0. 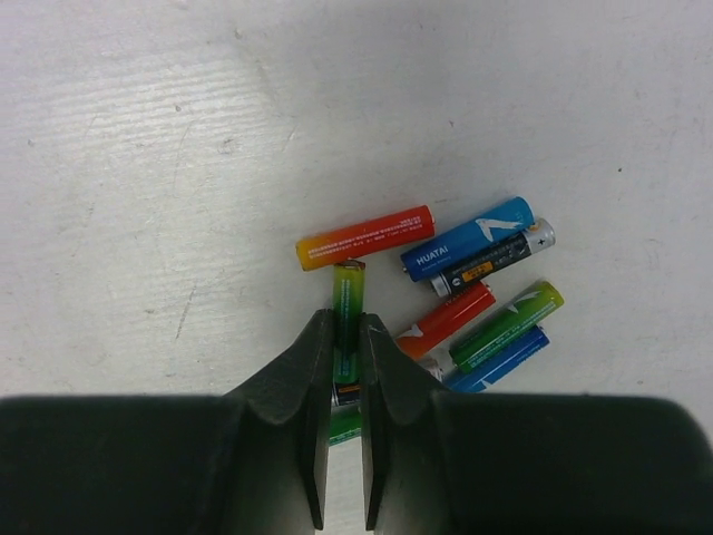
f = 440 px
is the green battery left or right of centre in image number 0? Right
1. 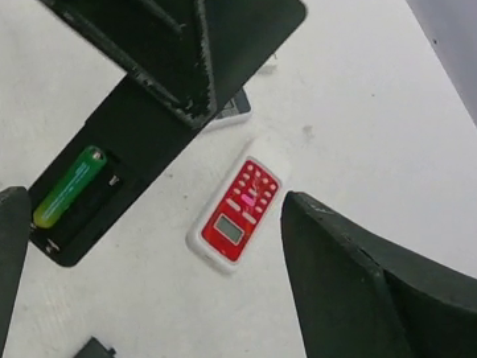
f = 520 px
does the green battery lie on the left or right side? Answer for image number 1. Left
